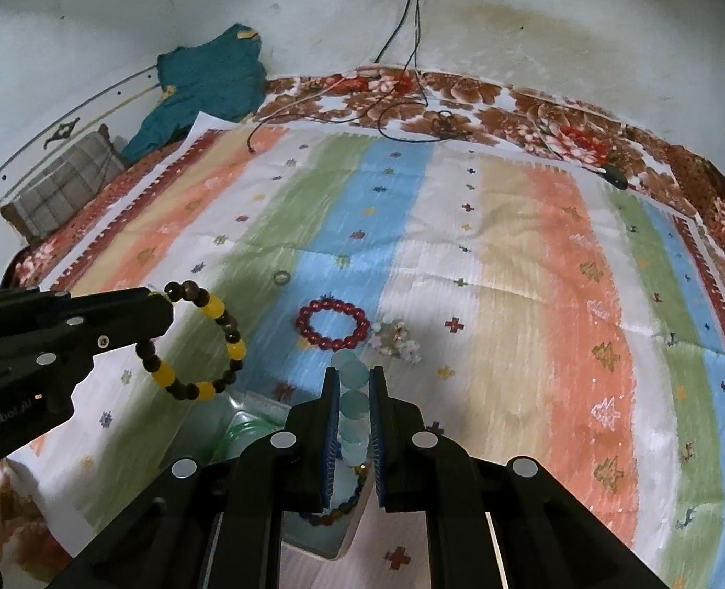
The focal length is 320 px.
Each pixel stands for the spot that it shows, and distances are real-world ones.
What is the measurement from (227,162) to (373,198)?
35.8 centimetres

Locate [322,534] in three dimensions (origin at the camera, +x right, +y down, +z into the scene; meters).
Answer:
(-0.031, 0.188, 0.200)

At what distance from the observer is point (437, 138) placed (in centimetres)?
64.3

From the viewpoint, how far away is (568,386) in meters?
0.272

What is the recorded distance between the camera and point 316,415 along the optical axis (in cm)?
8.8

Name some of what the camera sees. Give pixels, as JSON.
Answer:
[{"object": "pale blue bead bracelet", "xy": [352, 374]}, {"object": "green bangle", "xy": [240, 432]}]

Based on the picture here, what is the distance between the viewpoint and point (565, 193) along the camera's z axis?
49.9 centimetres

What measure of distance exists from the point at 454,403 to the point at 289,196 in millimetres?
402

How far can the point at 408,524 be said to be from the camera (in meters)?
0.201

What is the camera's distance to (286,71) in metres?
0.913

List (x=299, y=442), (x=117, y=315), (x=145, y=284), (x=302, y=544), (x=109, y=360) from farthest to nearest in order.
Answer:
(x=145, y=284) > (x=109, y=360) > (x=302, y=544) > (x=117, y=315) > (x=299, y=442)

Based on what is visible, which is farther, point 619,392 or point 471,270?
point 471,270

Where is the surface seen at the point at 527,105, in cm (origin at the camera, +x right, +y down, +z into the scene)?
(44.6, -51.6, 68.0)

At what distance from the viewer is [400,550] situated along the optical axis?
0.610 feet

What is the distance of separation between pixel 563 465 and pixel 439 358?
6.52 inches

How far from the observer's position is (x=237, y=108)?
2.528ft

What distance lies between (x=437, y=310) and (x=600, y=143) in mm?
728

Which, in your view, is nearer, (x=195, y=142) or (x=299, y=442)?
(x=299, y=442)
